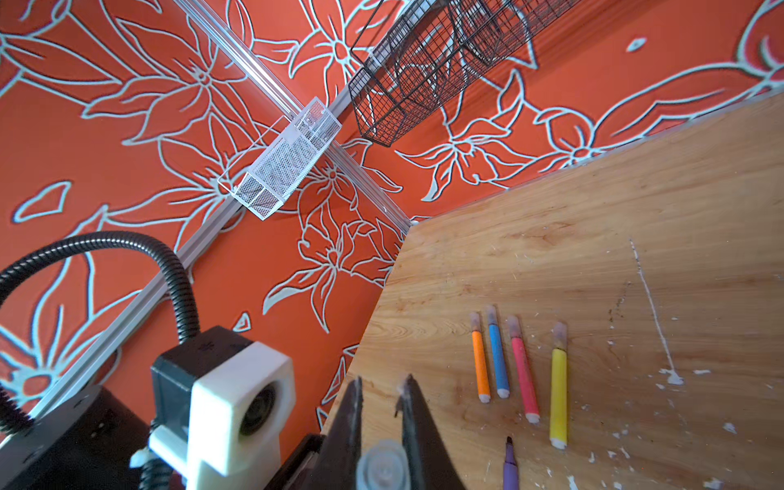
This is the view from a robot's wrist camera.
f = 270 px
A crop window starts centred on the image; to move it farther from the purple pen @ (x=510, y=466), should it slide left or right?
[A] left
[B] right
[A] left
If the robot must leave behind whichever item appears nearer the top of the photo, which of the purple pen @ (x=510, y=466) or the orange pen @ (x=483, y=385) does it take?
[A] the purple pen
[B] the orange pen
[A] the purple pen
